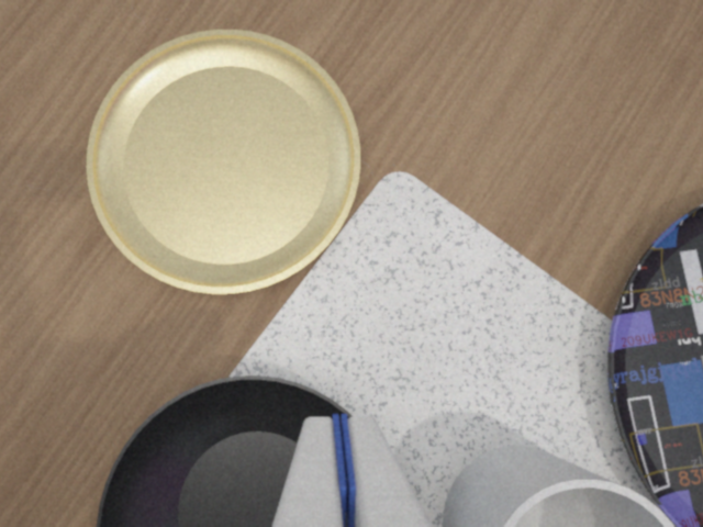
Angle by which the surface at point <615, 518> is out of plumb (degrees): 0
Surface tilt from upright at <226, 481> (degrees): 90
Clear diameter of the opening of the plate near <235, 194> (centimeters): 13.8
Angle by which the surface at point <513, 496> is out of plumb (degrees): 0
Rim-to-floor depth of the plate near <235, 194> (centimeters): 0.9
